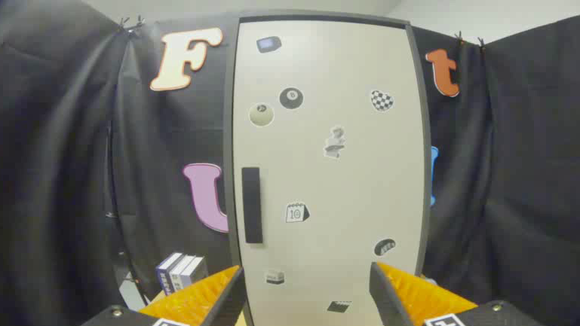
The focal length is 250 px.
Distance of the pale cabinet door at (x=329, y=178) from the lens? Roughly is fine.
That's 42cm.
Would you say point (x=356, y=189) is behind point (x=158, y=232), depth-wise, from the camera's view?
no
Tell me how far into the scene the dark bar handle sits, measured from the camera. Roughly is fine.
Roughly 40cm.
